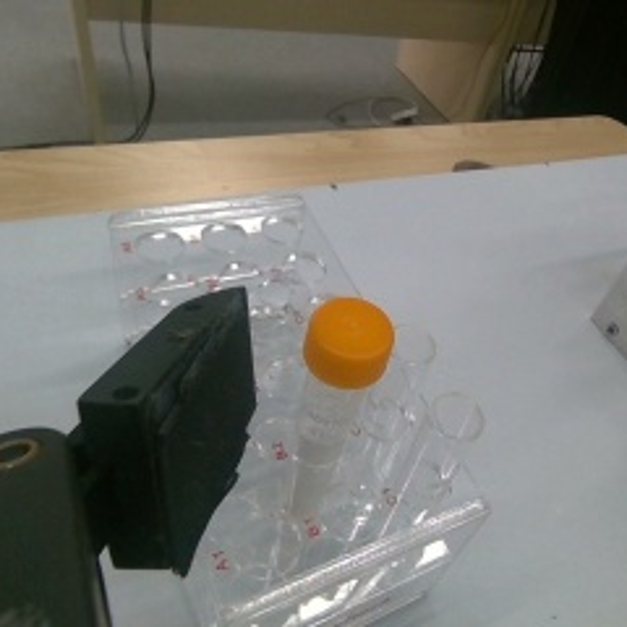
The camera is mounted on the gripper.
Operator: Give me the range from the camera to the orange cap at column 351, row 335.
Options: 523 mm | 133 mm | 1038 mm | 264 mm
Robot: 133 mm
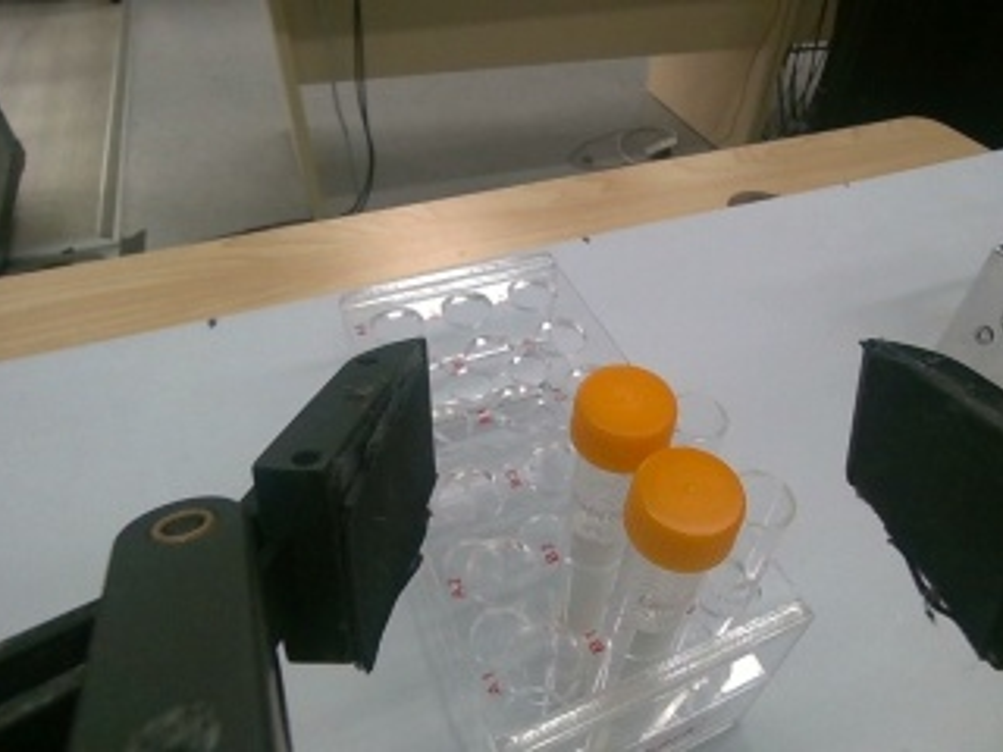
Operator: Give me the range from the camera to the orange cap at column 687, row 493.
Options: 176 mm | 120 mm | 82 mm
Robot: 120 mm
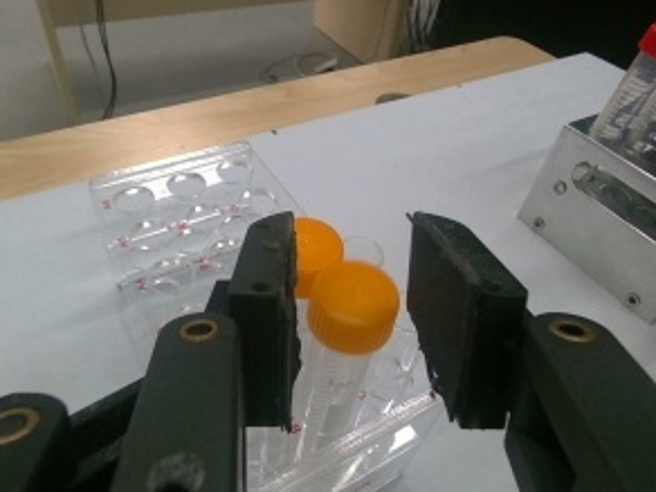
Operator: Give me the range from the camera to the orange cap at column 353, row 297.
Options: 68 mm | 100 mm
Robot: 100 mm
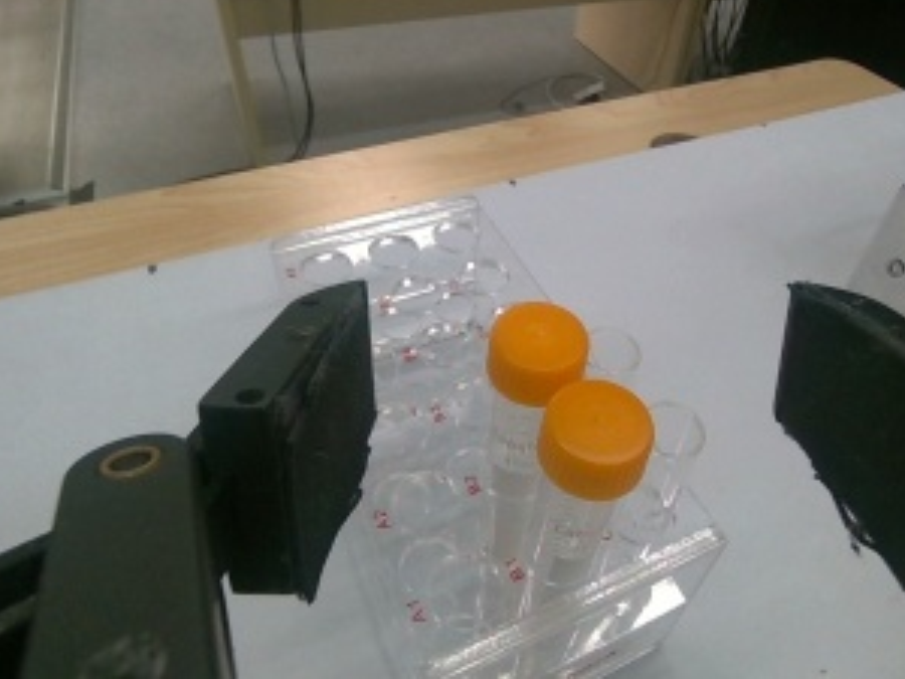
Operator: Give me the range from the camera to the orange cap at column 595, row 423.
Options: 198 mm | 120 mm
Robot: 120 mm
